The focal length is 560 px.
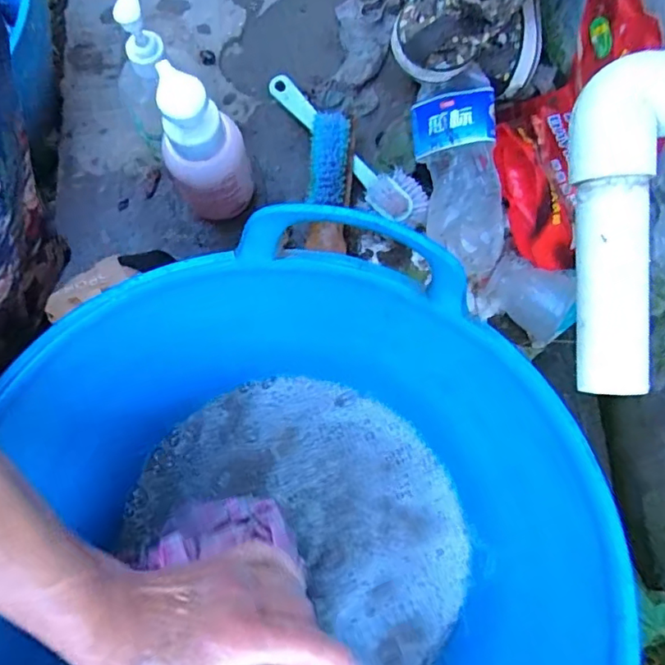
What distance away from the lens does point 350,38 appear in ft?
1.928

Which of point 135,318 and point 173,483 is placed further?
point 173,483

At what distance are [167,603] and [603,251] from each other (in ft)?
0.843

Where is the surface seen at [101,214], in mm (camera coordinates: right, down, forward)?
(-226, -115, 549)

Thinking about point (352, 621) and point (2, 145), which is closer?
point (2, 145)

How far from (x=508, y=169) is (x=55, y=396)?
43.0 centimetres

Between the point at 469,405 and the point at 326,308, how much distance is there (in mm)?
127

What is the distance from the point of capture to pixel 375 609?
441 mm

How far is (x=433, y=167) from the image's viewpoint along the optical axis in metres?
0.545

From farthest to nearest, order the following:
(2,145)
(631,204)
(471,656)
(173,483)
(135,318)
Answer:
(173,483) > (471,656) > (135,318) > (2,145) > (631,204)

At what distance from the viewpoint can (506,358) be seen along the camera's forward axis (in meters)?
0.344

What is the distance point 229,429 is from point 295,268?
0.186 metres

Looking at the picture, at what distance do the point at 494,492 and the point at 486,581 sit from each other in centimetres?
6.9

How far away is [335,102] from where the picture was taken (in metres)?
0.575

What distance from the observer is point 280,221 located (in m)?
0.313

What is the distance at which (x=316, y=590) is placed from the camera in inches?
17.56

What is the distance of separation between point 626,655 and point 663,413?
0.219 meters

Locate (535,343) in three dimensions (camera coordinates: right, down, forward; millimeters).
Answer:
(188, 10, 520)

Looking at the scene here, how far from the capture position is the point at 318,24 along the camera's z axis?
59.8 cm

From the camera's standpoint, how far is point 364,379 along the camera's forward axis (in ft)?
1.561

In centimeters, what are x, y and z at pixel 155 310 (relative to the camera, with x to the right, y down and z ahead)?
(-11.5, -1.4, 36.4)

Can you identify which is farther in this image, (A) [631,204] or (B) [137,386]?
(B) [137,386]

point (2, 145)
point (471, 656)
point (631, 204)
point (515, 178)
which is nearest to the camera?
point (631, 204)
